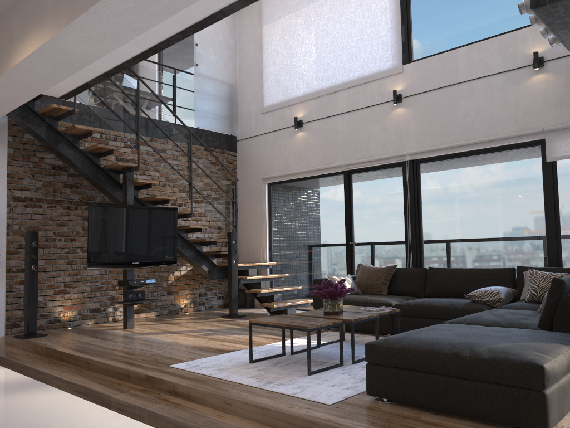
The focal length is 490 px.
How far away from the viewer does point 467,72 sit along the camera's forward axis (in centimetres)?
587

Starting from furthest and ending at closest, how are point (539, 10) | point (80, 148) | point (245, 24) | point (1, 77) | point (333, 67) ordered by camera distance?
point (245, 24) > point (333, 67) > point (80, 148) > point (1, 77) > point (539, 10)

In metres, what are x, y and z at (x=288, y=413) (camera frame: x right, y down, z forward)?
(0.02, 1.07, 2.74)

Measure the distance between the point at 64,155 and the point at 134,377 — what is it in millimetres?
3215

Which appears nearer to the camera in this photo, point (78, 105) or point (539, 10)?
point (539, 10)

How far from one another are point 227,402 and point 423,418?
119 cm

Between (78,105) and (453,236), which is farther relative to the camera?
(78,105)

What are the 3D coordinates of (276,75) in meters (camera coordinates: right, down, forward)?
(-0.13, -2.37, 8.01)

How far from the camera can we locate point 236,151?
8.63 meters

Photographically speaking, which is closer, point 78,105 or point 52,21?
point 52,21

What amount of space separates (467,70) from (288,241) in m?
3.58

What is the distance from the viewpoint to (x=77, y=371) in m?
4.31

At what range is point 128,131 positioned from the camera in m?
6.04

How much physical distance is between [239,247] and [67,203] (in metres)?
3.01

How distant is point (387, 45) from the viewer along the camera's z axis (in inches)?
260

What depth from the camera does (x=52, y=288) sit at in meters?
6.21

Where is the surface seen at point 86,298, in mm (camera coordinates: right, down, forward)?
(-2625, 1020, 6511)

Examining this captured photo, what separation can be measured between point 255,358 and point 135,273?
346 centimetres

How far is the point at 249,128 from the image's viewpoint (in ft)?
27.7

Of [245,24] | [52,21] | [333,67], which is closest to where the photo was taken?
[52,21]

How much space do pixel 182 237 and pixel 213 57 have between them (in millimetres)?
3236

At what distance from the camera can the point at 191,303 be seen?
7.75m

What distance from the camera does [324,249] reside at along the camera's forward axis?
289 inches
